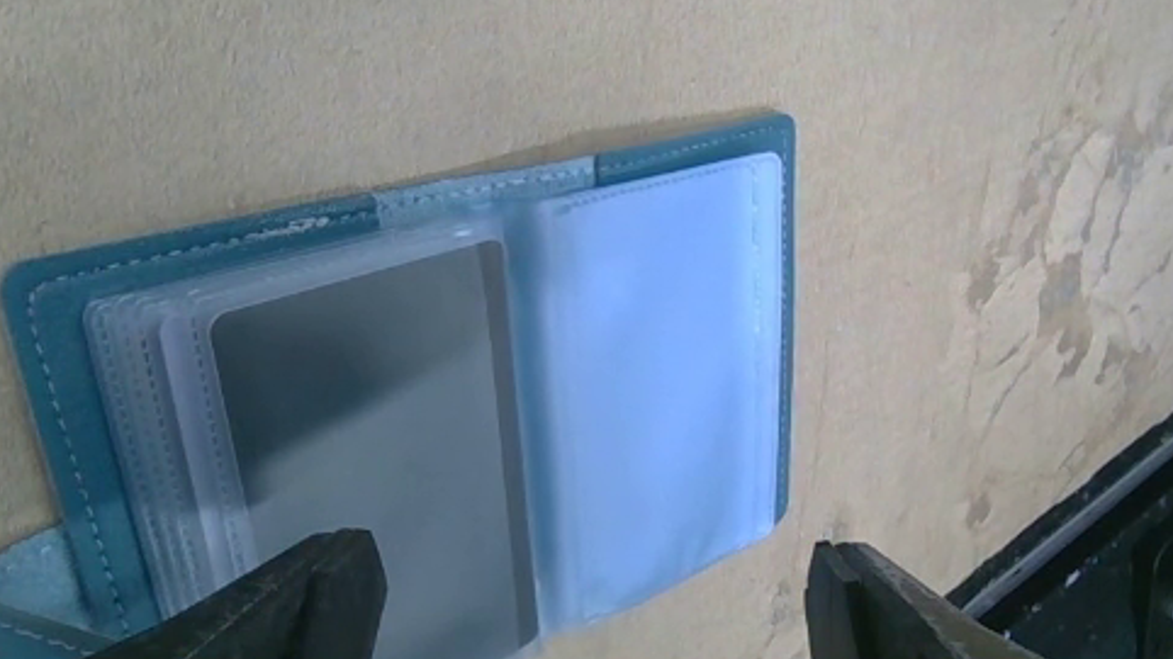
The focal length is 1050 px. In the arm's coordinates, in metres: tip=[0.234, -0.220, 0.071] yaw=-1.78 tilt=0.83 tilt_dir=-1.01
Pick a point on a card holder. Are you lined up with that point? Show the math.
Card holder: pixel (461, 365)
Spot straight below the gripper: (430, 458)
Offset right in the picture ≈ 0.008 m
Offset up in the picture ≈ 0.016 m
Picture right, in the arm's axes = (cos(yaw), sin(yaw)) = (cos(-1.78), sin(-1.78)) = (-0.208, -0.978)
Picture up, in the arm's axes = (-sin(yaw), cos(yaw)) = (0.978, -0.208)
Move = offset right * picture right + offset up * picture up = 0.008 * (-0.208, -0.978) + 0.016 * (0.978, -0.208) = (0.014, -0.011) m
Goal = tip + move = (0.234, -0.220) + (0.014, -0.011) = (0.248, -0.231) m
Length of the move = sqrt(0.014^2 + (-0.011)^2) = 0.018 m
Lined up (within 0.02 m)? 0.018 < 0.02, so yes
